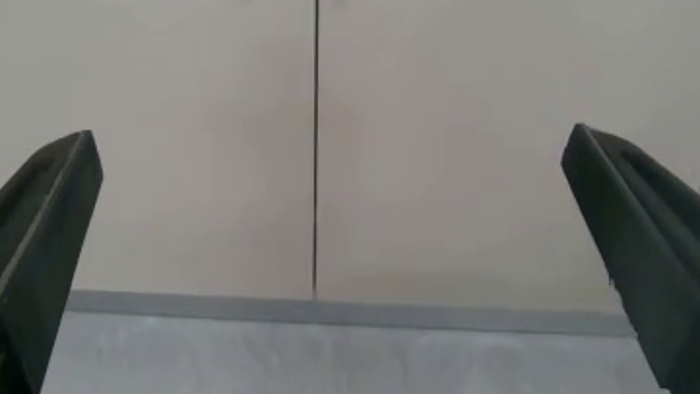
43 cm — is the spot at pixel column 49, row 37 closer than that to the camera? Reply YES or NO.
NO.
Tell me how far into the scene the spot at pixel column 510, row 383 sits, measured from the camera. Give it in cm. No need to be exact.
~90 cm.
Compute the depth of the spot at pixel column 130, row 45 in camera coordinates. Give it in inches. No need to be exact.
~23 in.
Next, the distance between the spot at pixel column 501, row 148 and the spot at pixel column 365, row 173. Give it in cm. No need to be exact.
~14 cm.
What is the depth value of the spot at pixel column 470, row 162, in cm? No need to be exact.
~67 cm.
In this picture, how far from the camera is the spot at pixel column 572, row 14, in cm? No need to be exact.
~57 cm.
